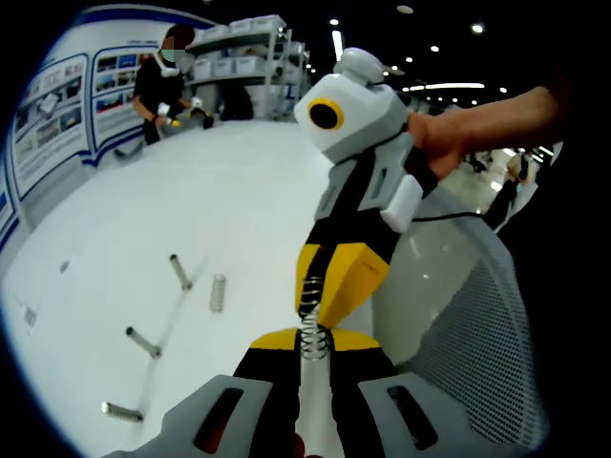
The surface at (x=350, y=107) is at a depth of 5 in.
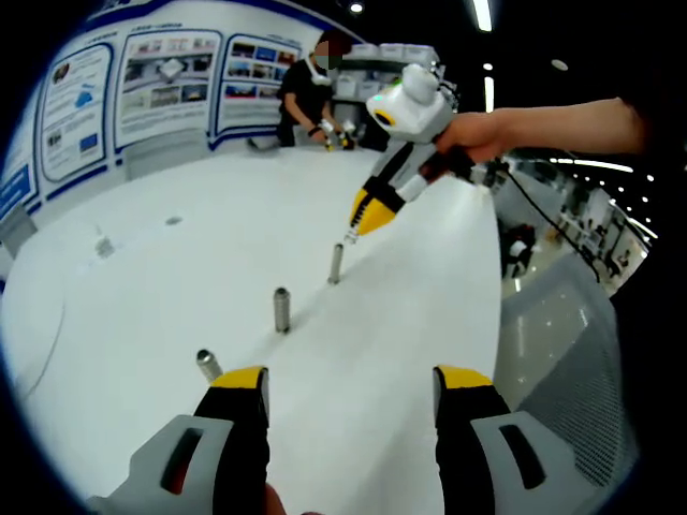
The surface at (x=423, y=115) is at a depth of 7 in.
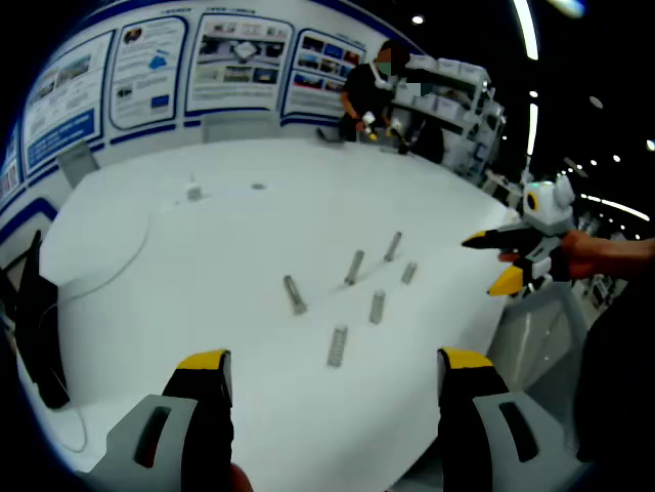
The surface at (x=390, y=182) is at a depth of 30 in.
